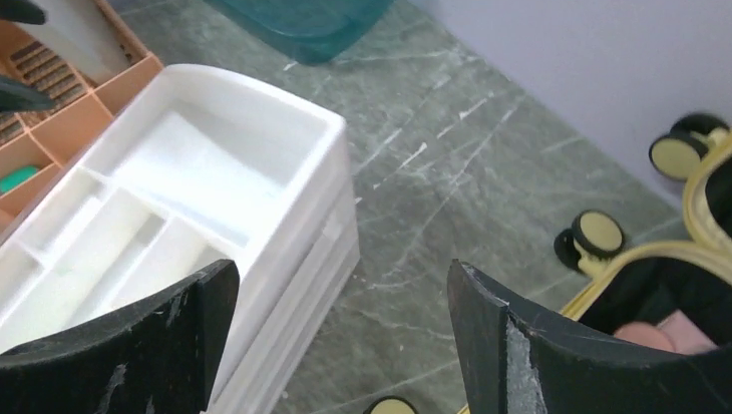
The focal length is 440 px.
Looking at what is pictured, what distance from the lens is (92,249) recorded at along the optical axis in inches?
10.71

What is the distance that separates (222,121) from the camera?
336 mm

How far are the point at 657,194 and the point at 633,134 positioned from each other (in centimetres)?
8.2

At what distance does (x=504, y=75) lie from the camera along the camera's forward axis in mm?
609

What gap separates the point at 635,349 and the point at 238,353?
24.1 cm

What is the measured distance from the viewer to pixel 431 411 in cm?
43.8

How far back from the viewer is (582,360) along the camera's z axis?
6.1 cm

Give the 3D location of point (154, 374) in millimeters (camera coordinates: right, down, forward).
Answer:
(-44, 35, 88)

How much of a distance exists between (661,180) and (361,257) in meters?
0.368

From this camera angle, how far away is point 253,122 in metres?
0.315

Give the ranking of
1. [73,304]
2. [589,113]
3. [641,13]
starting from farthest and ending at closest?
[589,113]
[641,13]
[73,304]

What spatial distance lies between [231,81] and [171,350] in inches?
9.03

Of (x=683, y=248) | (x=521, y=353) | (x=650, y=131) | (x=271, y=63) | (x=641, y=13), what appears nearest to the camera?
(x=521, y=353)

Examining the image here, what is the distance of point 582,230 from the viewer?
0.457 m

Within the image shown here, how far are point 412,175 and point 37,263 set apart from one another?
391 mm

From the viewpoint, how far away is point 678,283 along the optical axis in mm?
420

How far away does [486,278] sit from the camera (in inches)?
4.74

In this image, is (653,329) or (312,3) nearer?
(653,329)

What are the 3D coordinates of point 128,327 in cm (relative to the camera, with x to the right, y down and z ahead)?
(-4.6, 2.3, 8.3)

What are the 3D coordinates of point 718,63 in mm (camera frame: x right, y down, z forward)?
(326, -133, 407)

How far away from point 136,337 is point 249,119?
0.829ft

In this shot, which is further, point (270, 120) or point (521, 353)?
point (270, 120)

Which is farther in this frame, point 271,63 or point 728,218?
point 271,63
